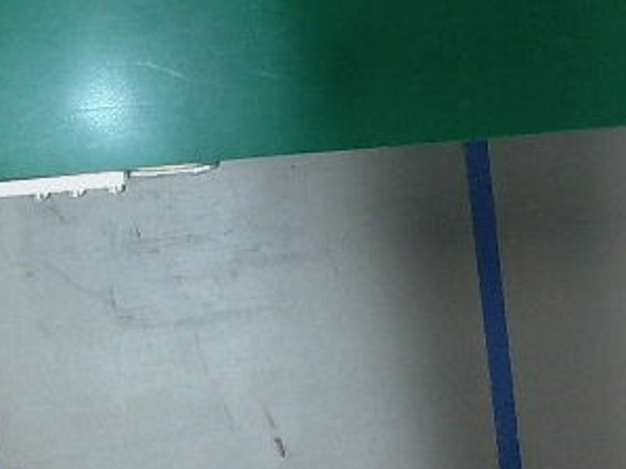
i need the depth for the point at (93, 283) 44 centimeters
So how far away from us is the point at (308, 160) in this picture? 42 centimeters
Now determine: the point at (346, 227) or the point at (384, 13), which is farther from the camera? The point at (346, 227)
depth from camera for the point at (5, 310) 44 centimeters
